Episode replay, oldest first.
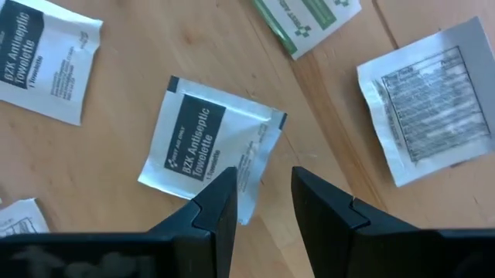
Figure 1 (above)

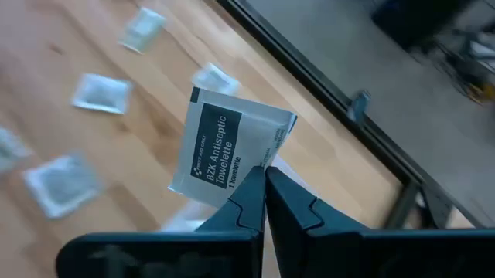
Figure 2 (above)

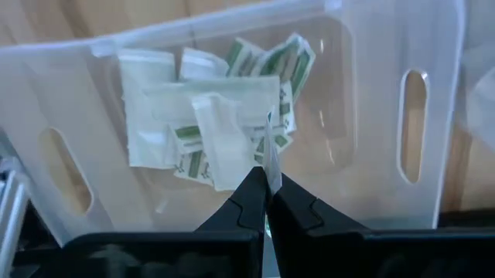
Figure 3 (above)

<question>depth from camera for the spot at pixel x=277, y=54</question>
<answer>Looking through the camera, the spot at pixel x=277, y=54 is about 6.4 inches away.</answer>
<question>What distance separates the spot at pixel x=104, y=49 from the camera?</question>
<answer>The image puts the spot at pixel x=104, y=49 at a depth of 6.8 inches.</answer>
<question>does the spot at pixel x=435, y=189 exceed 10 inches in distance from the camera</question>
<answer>no</answer>
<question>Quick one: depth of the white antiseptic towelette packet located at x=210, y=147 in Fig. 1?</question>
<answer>The distance between the lens and the white antiseptic towelette packet located at x=210, y=147 in Fig. 1 is 4.6 inches.</answer>
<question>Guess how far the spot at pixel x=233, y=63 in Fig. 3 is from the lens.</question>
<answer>In camera coordinates, the spot at pixel x=233, y=63 in Fig. 3 has a depth of 6.4 inches.</answer>
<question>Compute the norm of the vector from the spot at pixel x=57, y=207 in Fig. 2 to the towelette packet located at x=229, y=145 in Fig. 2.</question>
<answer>The distance of the spot at pixel x=57, y=207 in Fig. 2 from the towelette packet located at x=229, y=145 in Fig. 2 is about 9.3 inches.</answer>
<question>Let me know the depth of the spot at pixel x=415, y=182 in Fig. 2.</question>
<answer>The range from the camera to the spot at pixel x=415, y=182 in Fig. 2 is 15.4 inches.</answer>
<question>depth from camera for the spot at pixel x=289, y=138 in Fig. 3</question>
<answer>The spot at pixel x=289, y=138 in Fig. 3 sits 6.9 inches from the camera.</answer>
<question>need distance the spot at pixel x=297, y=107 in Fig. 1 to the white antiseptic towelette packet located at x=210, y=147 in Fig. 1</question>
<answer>Measured in 3D, the distance from the spot at pixel x=297, y=107 in Fig. 1 to the white antiseptic towelette packet located at x=210, y=147 in Fig. 1 is 1.7 inches.</answer>
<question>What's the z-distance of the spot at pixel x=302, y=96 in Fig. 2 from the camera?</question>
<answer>The spot at pixel x=302, y=96 in Fig. 2 sits 16.8 inches from the camera.</answer>
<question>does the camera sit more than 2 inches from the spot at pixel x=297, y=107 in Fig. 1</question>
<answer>yes</answer>
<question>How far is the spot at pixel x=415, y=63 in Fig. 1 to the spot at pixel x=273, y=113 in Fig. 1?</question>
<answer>As the crow flies, the spot at pixel x=415, y=63 in Fig. 1 to the spot at pixel x=273, y=113 in Fig. 1 is 2.6 inches.</answer>
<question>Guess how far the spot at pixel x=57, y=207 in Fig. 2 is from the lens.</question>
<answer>From the look of it, the spot at pixel x=57, y=207 in Fig. 2 is 9.8 inches from the camera.</answer>
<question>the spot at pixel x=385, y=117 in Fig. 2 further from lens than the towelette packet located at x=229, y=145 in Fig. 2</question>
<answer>yes</answer>
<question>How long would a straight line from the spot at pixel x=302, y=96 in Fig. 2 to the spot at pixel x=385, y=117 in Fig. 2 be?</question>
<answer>The real-world distance between the spot at pixel x=302, y=96 in Fig. 2 and the spot at pixel x=385, y=117 in Fig. 2 is approximately 66.0 inches.</answer>
